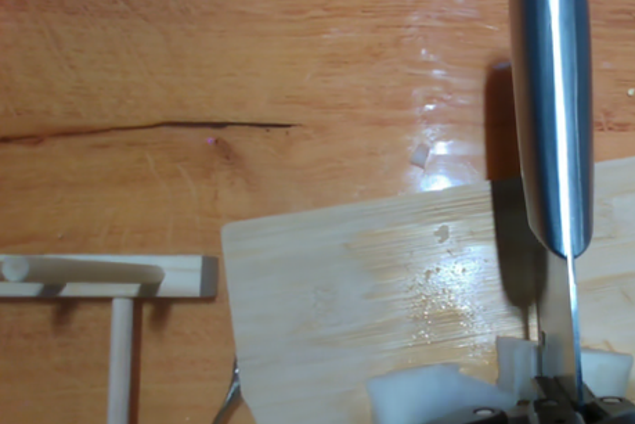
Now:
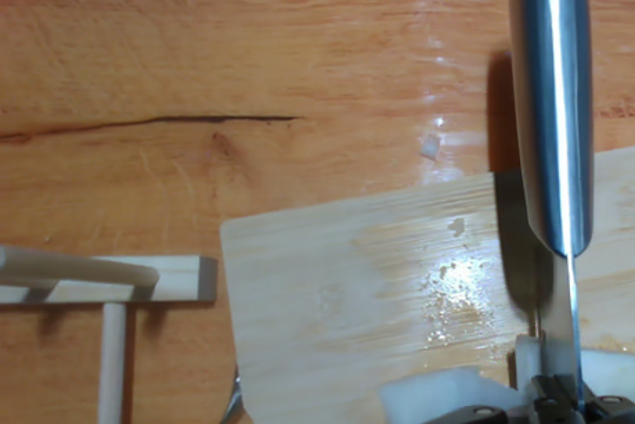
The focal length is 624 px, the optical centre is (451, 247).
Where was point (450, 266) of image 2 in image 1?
[434, 270]
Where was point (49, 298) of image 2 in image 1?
[62, 292]
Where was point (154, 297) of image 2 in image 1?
[159, 293]
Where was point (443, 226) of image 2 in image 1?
[429, 232]
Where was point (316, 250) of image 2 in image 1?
[310, 252]
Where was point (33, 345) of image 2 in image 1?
[48, 334]
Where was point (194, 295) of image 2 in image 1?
[196, 292]
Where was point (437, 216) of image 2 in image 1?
[425, 223]
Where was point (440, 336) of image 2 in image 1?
[424, 334]
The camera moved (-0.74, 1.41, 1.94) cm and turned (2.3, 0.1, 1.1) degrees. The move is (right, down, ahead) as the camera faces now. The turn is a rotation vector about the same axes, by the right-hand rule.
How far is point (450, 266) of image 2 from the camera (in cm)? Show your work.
Match in image 1: (434, 270)
Lens distortion: small
With the camera's turn undone = (434, 270) rotated by (-2.3, -0.1, -1.1) degrees = (434, 295)
Shift in y = 295 - 266 = 29 px
Pixels from centre = 295 - 247 = 48 px
Depth = (focal length · move down - pixels from centre · move ahead) / shift = (624 · 1.41 - 48 · 1.94) / 29 = (879.84 - 93.12) / 29 = 786.72 / 29 = 27.1 cm
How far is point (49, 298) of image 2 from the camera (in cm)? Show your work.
Match in image 1: (62, 292)
Lens distortion: small
With the camera's turn undone = (62, 292) rotated by (-2.3, -0.1, -1.1) degrees = (60, 325)
Shift in y = 325 - 298 = 27 px
Pixels from centre = 325 - 247 = 78 px
Depth = (focal length · move down - pixels from centre · move ahead) / shift = (624 · 1.41 - 78 · 1.94) / 27 = (879.84 - 151.32) / 27 = 728.52 / 27 = 27.0 cm
